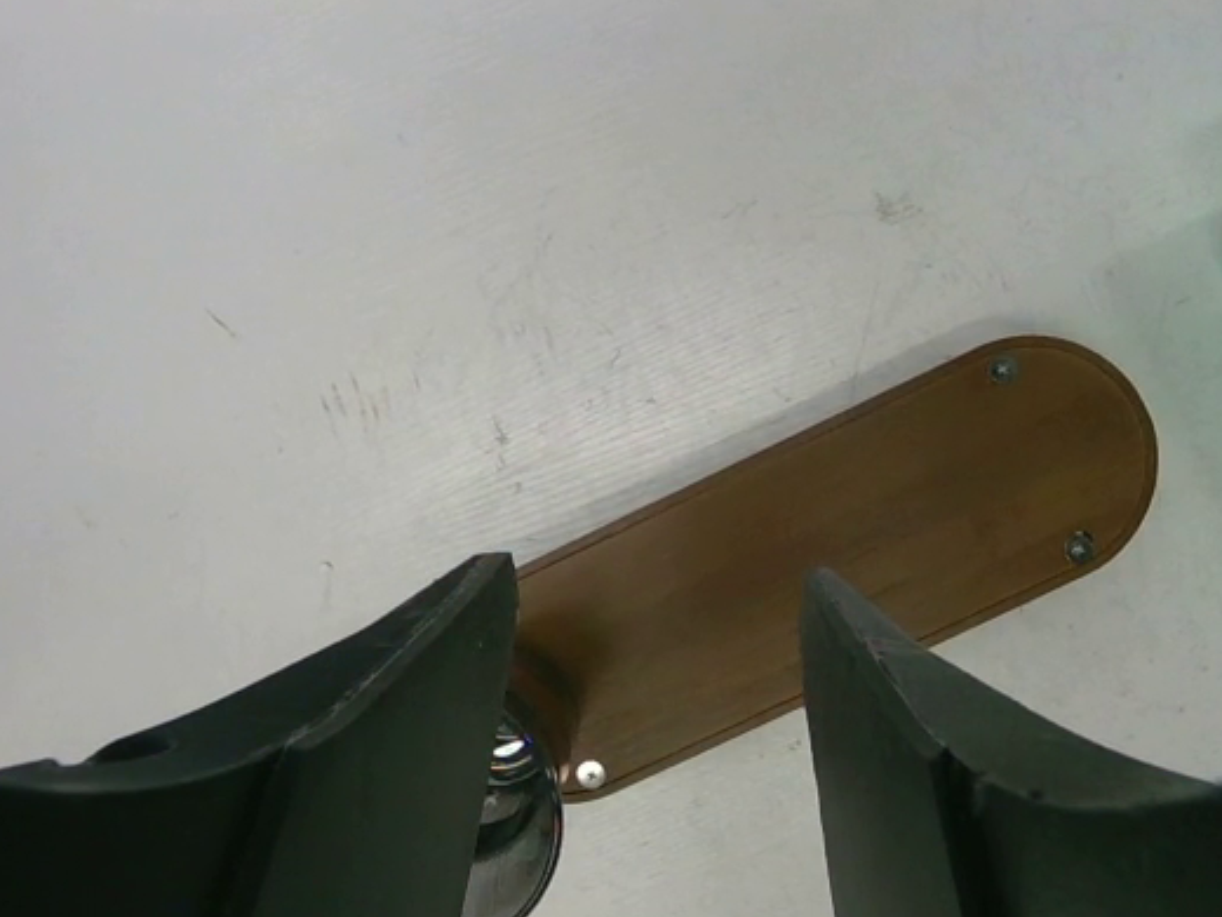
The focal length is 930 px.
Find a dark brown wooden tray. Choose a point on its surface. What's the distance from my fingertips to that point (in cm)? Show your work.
Where the fingertips would meet: at (652, 582), depth ≈ 14.9 cm
Dark brown wooden tray: at (948, 494), depth ≈ 36.7 cm
Forward = object depth - fingertip depth = 36.7 - 14.9 = 21.8 cm
Right of the fingertips ≈ 11.0 cm
Down from the fingertips ≈ -1.0 cm
Straight-line distance = √(forward² + right² + down²) = √(21.8² + 11.0² + (-1.0)²) = 24.4 cm
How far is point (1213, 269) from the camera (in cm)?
38.5
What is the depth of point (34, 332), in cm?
40.7
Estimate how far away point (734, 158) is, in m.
0.391
